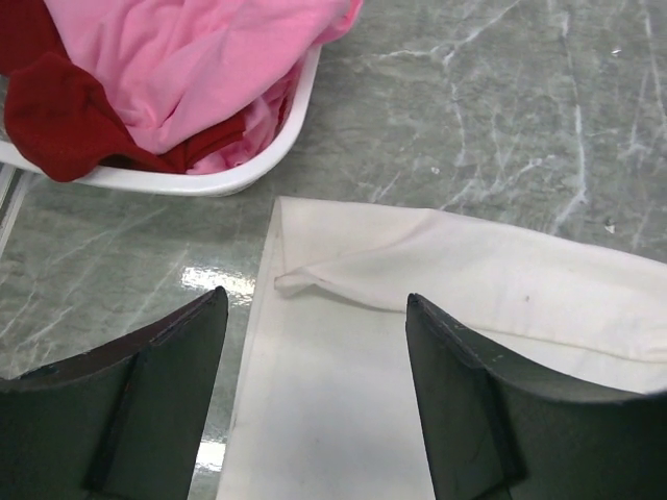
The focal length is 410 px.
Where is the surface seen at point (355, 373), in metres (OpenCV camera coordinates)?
(0.019, 0.095, 0.320)

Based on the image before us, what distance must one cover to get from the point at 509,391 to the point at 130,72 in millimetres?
311

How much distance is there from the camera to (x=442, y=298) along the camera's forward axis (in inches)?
13.38

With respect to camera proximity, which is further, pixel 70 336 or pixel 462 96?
pixel 462 96

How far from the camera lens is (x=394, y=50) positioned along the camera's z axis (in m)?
0.388

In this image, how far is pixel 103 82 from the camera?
27.6 cm

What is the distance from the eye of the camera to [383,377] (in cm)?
32.2

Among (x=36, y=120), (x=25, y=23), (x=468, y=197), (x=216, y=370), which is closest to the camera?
(x=216, y=370)

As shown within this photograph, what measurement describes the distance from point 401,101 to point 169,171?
0.743ft

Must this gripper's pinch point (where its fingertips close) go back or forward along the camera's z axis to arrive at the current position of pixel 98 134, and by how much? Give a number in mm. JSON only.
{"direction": "forward", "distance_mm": 80}

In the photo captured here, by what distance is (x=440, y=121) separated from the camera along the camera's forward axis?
37.9 cm

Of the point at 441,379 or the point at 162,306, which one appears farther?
the point at 162,306

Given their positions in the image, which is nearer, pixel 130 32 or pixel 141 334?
pixel 141 334

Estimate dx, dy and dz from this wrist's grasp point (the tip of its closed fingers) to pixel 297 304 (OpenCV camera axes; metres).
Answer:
(-0.021, 0.024, 0.175)

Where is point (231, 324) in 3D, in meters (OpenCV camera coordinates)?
(-0.077, 0.056, 0.316)

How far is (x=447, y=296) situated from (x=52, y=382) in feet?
1.014

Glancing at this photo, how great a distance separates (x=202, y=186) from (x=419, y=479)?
0.266 metres

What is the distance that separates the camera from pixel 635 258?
14.71 inches

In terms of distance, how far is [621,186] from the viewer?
0.391 metres

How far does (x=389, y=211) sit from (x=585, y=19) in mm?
317

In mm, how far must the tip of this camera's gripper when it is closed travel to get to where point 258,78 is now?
147

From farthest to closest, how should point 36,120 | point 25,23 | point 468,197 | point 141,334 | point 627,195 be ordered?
1. point 627,195
2. point 468,197
3. point 25,23
4. point 36,120
5. point 141,334

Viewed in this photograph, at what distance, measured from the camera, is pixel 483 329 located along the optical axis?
0.340 metres

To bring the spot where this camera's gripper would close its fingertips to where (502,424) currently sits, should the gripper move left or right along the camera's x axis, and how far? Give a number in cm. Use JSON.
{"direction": "right", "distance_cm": 3.4}

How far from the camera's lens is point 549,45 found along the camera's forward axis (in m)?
0.415

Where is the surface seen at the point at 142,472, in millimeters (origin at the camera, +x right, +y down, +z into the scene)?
(-40, 47, 85)

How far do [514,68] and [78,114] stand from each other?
384mm
